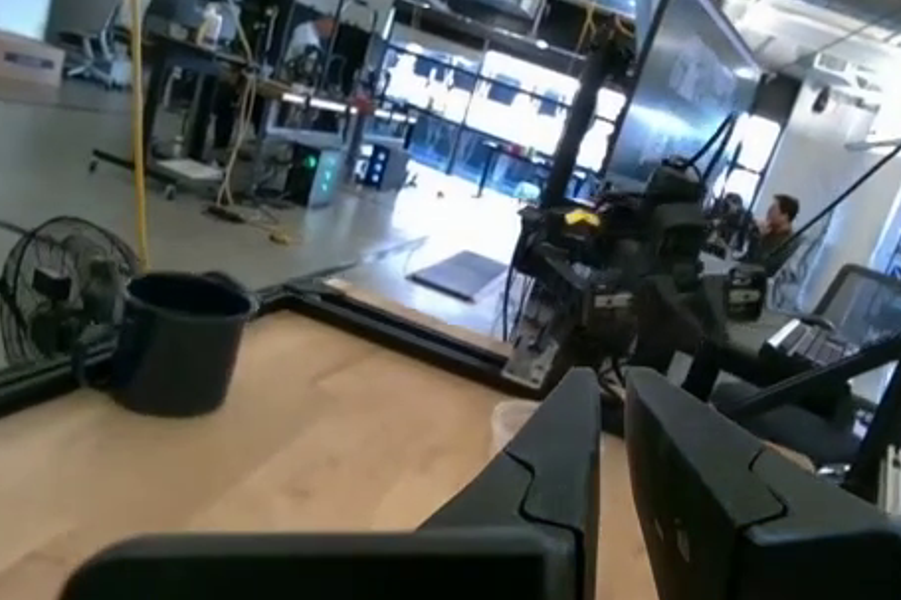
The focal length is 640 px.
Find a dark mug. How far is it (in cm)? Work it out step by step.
Position in the image: (149, 365)
Opposite edges: (137, 410), (185, 274)
Apparent size = √((185 − 137)² + (410 − 274)²) = 144 px
Physical size ≈ 12.1 cm
Depth = focal length × physical size ÷ apparent size = 640 × 12.1 ÷ 144 = 53.8 cm
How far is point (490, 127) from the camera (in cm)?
559.5
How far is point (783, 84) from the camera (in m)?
5.377
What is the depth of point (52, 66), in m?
5.521
